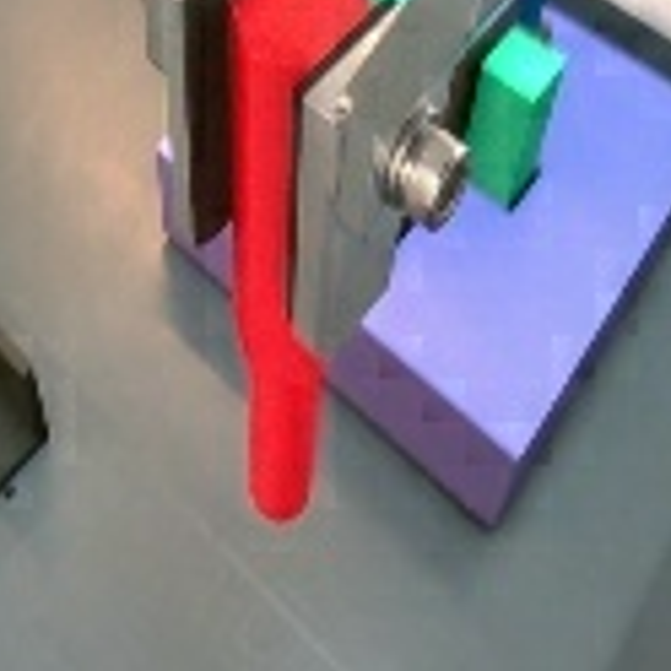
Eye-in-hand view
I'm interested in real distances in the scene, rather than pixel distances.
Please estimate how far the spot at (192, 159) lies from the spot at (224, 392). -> Approx. 32.6 cm.
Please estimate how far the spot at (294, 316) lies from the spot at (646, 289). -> Approx. 42.4 cm.
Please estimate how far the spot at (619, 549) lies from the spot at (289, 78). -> Approx. 36.6 cm.
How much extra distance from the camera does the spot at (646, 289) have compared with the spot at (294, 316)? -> Approx. 38.0 cm.
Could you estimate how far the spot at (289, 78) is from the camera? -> Approx. 12.3 cm.
